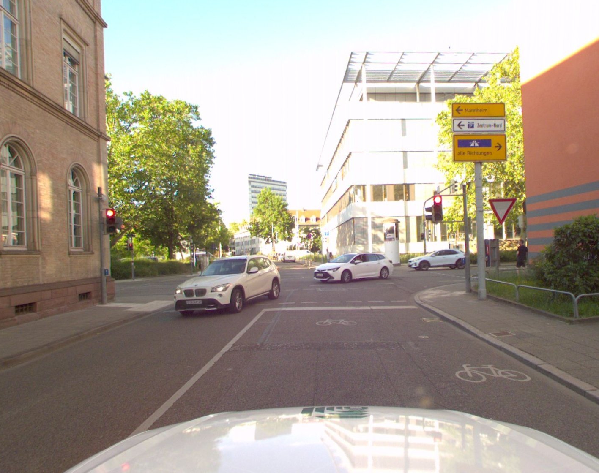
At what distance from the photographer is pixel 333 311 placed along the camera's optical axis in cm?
1057

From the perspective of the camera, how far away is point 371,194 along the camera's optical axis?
4707 centimetres

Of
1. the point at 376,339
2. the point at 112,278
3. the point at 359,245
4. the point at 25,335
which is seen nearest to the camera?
the point at 376,339

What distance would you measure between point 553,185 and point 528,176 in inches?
67.2

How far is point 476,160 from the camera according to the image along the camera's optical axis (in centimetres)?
1088

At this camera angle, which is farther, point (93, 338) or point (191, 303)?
point (191, 303)

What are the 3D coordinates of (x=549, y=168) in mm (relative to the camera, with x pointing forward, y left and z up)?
(14982, -9561, 2558)

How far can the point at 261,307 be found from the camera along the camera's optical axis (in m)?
11.9

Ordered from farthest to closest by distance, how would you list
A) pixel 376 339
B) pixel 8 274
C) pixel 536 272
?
pixel 536 272, pixel 8 274, pixel 376 339

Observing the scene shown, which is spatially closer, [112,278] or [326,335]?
[326,335]

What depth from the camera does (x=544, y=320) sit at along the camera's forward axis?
7.50m

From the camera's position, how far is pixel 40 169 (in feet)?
38.6

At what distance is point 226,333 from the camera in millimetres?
8171

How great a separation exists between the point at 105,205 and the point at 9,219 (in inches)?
189

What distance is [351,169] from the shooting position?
4702 cm

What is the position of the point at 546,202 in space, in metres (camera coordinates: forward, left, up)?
(15.23, -9.62, 1.29)

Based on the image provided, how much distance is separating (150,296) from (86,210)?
488 cm

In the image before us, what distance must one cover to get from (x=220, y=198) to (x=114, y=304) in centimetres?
5268

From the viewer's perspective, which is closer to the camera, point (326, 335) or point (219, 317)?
point (326, 335)

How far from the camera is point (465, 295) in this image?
40.1 feet

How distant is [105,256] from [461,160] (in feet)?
40.6

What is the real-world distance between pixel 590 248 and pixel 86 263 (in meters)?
14.3

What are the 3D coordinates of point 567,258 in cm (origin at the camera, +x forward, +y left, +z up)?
(856, -592, -48)
